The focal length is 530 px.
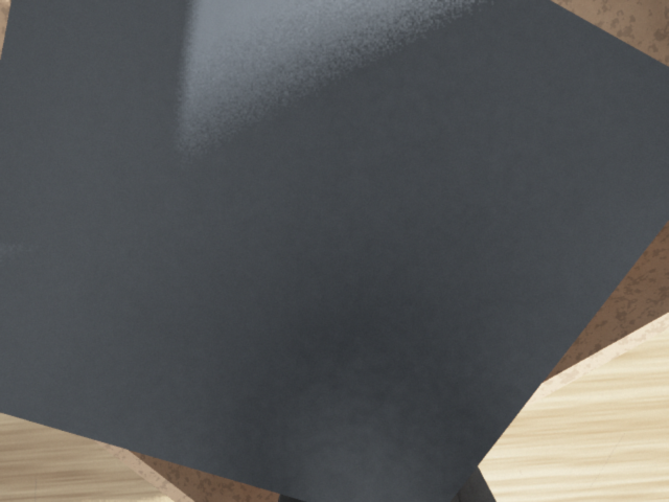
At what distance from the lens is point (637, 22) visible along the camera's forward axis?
10.1 cm

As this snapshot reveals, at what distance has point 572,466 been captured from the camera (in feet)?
0.514

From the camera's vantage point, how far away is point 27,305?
5.4cm

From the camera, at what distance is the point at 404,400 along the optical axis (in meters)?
0.061

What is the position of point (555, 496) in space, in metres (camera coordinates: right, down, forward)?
(0.068, 0.075, 0.162)

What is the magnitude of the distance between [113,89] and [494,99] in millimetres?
33

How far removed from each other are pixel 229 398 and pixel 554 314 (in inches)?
1.45

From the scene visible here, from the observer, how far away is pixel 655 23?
0.102 meters

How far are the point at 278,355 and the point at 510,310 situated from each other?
25 millimetres

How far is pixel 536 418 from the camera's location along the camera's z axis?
14.8 cm

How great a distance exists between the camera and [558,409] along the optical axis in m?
0.147

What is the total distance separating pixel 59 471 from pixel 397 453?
128mm

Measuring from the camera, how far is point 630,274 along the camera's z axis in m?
0.113

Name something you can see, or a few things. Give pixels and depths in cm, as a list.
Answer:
- cube [314,227]: 5.1 cm

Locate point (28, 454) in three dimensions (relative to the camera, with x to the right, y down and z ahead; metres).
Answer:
(-0.086, 0.057, 0.148)
